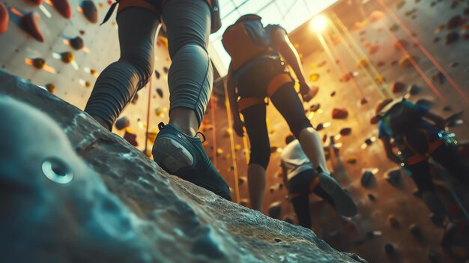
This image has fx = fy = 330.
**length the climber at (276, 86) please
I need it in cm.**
About 142.7 cm.

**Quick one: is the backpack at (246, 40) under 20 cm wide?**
No.

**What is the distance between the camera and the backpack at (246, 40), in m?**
About 2.204 m.

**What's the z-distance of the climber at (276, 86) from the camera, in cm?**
About 201.1 cm.

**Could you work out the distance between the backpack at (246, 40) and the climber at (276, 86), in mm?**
About 423 mm.

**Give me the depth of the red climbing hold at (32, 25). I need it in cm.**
About 212.7 cm.

